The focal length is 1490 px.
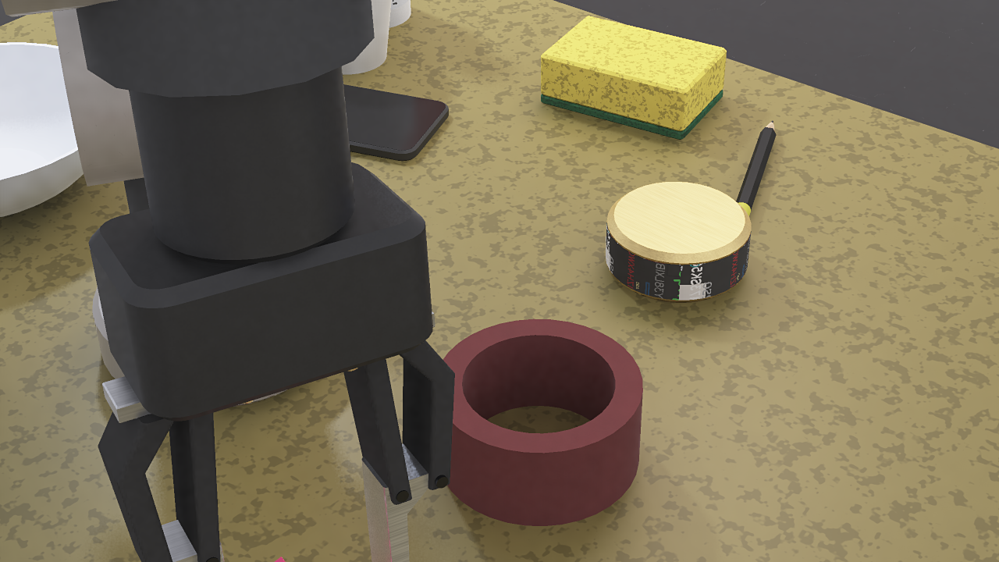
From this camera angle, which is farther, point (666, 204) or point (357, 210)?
point (666, 204)

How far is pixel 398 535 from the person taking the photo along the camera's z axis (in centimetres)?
51.8

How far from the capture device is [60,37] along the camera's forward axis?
2.267 feet

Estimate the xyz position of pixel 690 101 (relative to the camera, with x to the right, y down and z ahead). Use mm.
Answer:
(129, -121, 1012)

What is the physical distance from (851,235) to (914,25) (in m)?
2.422

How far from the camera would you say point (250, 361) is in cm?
43.5

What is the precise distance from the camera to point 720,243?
0.860 m

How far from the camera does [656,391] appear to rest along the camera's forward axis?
2.650 feet

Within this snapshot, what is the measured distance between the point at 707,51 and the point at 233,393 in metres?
0.675

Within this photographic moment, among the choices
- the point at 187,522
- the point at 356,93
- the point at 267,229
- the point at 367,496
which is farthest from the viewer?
the point at 356,93

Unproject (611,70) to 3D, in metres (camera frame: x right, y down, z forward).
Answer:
(0.077, -0.144, 1.024)

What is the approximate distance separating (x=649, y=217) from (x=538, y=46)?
0.978 feet

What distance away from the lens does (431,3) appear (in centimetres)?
120.1

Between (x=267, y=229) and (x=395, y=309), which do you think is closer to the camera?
(x=267, y=229)

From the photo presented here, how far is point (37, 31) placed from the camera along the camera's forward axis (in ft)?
3.838

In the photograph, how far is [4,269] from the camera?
0.908 meters

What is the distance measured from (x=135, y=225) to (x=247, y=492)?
1.056 ft
